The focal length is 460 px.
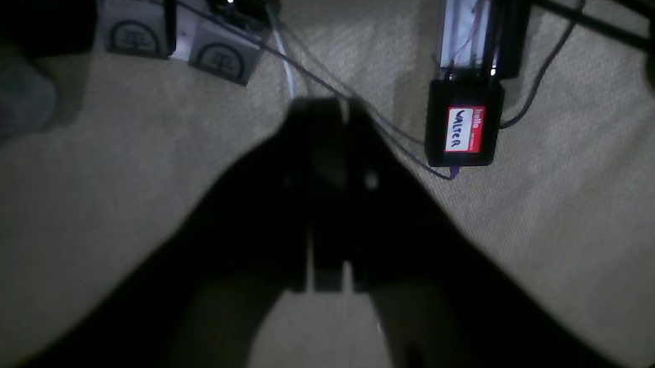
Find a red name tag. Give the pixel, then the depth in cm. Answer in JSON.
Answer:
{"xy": [465, 128], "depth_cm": 63.5}

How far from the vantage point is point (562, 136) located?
765mm

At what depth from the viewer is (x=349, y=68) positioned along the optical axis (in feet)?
2.255

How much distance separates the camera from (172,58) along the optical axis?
655 millimetres

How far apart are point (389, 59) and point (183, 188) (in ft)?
1.329

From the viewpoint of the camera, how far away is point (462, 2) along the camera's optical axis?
546mm

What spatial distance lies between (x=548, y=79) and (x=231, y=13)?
49.5 centimetres

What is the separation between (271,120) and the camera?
710 mm

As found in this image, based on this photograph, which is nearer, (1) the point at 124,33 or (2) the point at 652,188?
(1) the point at 124,33

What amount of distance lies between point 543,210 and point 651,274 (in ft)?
0.945

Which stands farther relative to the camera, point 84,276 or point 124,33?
point 84,276

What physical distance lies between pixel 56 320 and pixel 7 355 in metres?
0.201

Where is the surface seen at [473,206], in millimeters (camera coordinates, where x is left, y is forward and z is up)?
(-269, 854, -40)

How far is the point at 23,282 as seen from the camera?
0.921 meters

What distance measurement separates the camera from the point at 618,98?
72.5 centimetres

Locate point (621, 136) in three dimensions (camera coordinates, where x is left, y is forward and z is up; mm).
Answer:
(-491, 761, 81)

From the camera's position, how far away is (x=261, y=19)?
632 mm

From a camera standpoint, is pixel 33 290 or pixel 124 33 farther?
pixel 33 290
